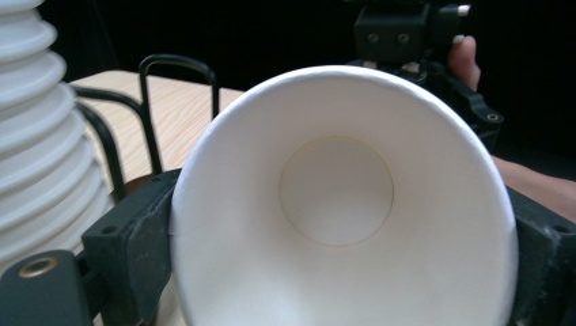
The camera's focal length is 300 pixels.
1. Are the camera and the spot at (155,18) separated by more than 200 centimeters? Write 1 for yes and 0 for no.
0
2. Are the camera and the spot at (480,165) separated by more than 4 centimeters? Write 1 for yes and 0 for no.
1
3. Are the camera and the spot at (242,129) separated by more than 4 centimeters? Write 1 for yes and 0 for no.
1
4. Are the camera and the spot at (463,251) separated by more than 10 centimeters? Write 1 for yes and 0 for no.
0
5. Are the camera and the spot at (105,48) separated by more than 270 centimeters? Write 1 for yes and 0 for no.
0
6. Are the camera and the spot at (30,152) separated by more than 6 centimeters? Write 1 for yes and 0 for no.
1
